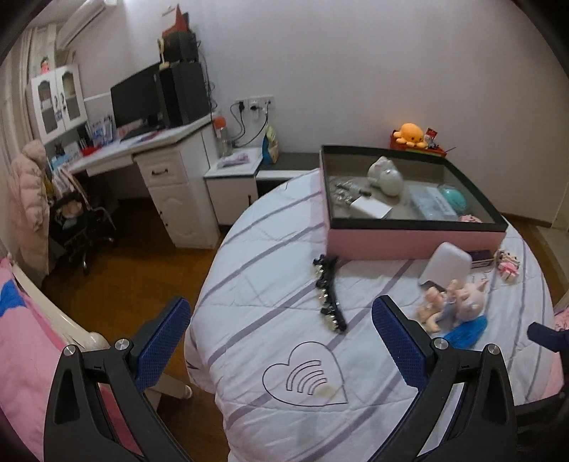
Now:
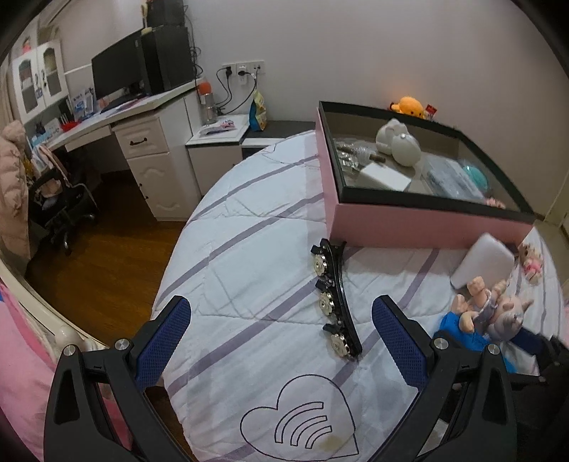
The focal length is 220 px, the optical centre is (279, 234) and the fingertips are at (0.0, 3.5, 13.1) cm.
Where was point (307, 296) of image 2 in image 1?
[310, 292]
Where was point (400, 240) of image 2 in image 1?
[379, 253]
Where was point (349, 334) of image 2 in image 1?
[337, 315]
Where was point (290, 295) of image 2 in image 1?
[298, 291]
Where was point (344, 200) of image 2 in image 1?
[336, 227]
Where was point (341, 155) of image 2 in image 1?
[337, 191]
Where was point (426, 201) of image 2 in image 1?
[402, 224]
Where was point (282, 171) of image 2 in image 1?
[292, 206]
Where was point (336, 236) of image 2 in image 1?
[331, 252]
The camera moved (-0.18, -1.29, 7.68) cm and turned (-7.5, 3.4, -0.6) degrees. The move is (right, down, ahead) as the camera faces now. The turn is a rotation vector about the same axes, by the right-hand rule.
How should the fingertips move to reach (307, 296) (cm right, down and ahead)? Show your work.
Same point in image 1: (310, 292)
Lens distortion: small
Without the rotation = (310, 292) rotated by (7.5, -3.4, 0.6) degrees = (296, 262)
Parallax in y = 262 - 296 = -34 px
Pixels from centre = 262 - 234 = 28 px
Depth = (focal length * move down - pixels from centre * move ahead) / parallax = (220 * (-1.29) - 28 * 7.68) / (-34) = (-283.8 - 215.04) / (-34) = -498.84 / (-34) = 14.7 cm
Right of the camera ~ 2.0 cm
Down from the camera ~ 4.3 cm
Offset = (right, down, depth) - fingertips = (2.0, 4.3, 14.7) - (0.0, 3.5, 13.1) = (2.0, 0.8, 1.6) cm
If I closed now, would that point be between the fingertips? maybe
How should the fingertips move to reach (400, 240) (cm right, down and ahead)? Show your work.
Same point in image 1: (379, 253)
Lens distortion: too large to triangulate
Depth by eye ~ 16.8 cm
Right of the camera ~ 10.5 cm
Down from the camera ~ 0.5 cm
Offset = (right, down, depth) - fingertips = (10.5, 0.5, 16.8) - (0.0, 3.5, 13.1) = (10.5, -3.0, 3.7) cm
If I closed now, would that point be between the fingertips? no
